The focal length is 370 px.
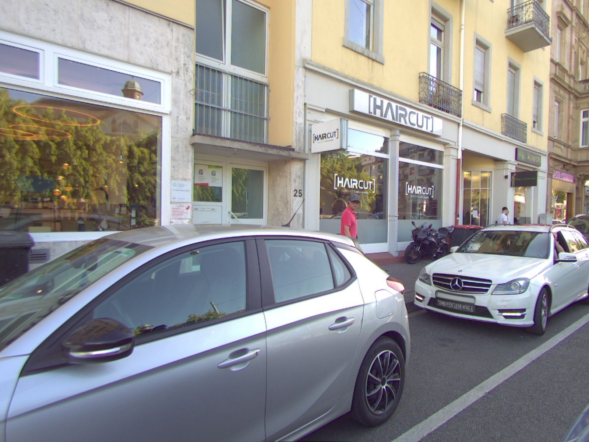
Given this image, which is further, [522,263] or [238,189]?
[238,189]

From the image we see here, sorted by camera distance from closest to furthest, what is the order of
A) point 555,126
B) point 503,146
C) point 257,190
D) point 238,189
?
point 257,190 → point 238,189 → point 503,146 → point 555,126

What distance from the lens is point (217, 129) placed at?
756 cm

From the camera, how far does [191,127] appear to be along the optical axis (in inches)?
282

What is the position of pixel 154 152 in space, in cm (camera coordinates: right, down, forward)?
(-256, -121, 681)

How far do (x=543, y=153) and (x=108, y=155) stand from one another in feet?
59.5

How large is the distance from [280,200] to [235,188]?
2087 millimetres

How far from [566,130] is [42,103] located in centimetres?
2311

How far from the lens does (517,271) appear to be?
4764mm

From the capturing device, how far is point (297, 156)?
776 centimetres

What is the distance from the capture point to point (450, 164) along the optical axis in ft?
38.7

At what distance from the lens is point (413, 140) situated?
35.0 ft

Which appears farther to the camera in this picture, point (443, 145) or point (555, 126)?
point (555, 126)

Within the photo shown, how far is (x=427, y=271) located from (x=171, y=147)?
15.0 feet

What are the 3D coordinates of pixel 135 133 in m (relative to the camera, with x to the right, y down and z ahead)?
(-3.37, -1.78, 7.92)

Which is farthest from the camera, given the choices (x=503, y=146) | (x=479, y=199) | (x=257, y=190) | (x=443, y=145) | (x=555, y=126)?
(x=555, y=126)

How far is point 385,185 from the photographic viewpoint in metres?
10.2

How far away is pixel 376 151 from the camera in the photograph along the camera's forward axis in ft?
31.7

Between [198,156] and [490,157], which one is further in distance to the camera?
[490,157]

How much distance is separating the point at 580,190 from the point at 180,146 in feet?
81.9

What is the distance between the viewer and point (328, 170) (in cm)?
1538

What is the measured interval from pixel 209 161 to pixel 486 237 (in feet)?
18.7

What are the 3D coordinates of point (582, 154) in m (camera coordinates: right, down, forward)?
(16.60, -3.72, 20.26)
